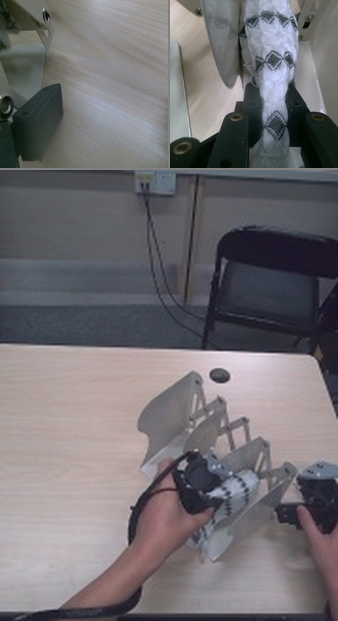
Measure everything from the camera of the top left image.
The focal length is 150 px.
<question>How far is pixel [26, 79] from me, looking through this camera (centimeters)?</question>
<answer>roughly 12.8 centimeters</answer>
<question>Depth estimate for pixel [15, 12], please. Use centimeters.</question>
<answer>roughly 9.9 centimeters</answer>
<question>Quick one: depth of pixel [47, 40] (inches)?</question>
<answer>roughly 4.3 inches</answer>
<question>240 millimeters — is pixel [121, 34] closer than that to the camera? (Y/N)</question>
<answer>Y</answer>
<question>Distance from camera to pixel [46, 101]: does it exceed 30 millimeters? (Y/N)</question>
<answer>Y</answer>
